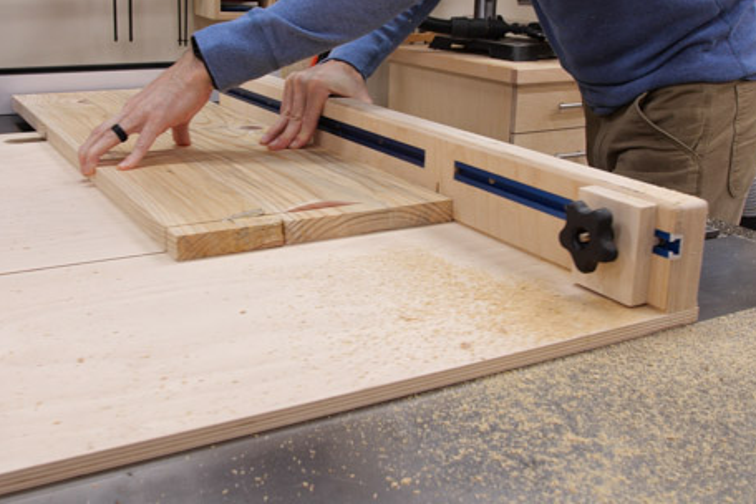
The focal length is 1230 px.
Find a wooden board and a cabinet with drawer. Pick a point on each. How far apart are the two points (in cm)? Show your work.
Wooden board: at (519, 171), depth ≈ 108.5 cm
Cabinet with drawer: at (491, 98), depth ≈ 231.5 cm
Gap in the image plane ≈ 21.2 cm
Depth gap = 231.5 − 108.5 = 123.0 cm
Total distance = √(gap in the image plane² + depth gap²) = √(21.2² + 123.0²) = 124.8 cm
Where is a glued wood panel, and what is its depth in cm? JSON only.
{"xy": [234, 181], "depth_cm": 121.4}
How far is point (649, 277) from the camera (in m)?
0.971
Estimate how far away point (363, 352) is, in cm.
89.5
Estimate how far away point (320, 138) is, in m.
1.391
